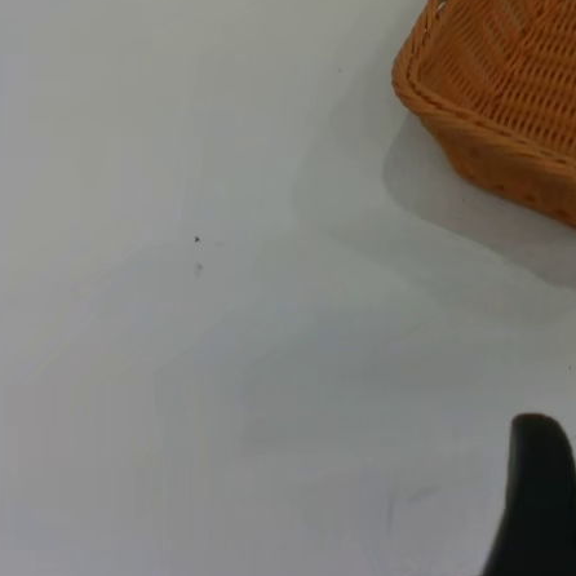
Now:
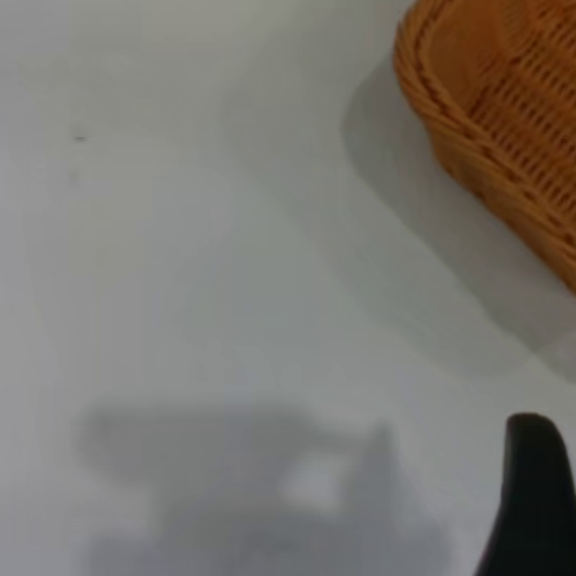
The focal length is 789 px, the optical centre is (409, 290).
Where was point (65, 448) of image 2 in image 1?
[239, 455]
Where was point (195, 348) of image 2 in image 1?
[318, 359]
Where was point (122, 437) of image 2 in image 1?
[279, 437]
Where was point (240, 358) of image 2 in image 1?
[354, 357]
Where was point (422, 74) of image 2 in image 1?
[418, 90]
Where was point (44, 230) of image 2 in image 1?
[189, 308]
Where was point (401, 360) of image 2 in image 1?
[480, 327]
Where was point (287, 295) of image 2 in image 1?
[376, 303]
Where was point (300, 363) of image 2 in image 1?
[400, 349]
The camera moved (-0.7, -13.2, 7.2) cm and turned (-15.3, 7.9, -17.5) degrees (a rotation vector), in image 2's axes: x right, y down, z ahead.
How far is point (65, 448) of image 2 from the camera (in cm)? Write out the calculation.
Match in image 1: (239, 455)
Lens distortion: small
Without the rotation = (239, 455) rotated by (15.3, -7.9, 17.5) degrees = (113, 170)
Shift in y = 170 - 448 = -278 px
Pixels from centre = 170 - 290 = -120 px
Depth = (focal length × move down - pixels from centre × move ahead) / shift = (789 × (-13.2) - (-120) × 7.2) / (-278) = (-10414.8 - (-864)) / (-278) = -9550.8 / (-278) = 34.4 cm
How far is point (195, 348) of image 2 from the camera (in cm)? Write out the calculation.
Match in image 1: (318, 359)
Lens distortion: small
Without the rotation = (318, 359) rotated by (15.3, -7.9, 17.5) degrees = (219, 99)
Shift in y = 99 - 348 = -249 px
Pixels from centre = 99 - 290 = -191 px
Depth = (focal length × move down - pixels from centre × move ahead) / shift = (789 × (-13.2) - (-191) × 7.2) / (-249) = (-10414.8 - (-1375.2)) / (-249) = -9039.6 / (-249) = 36.3 cm
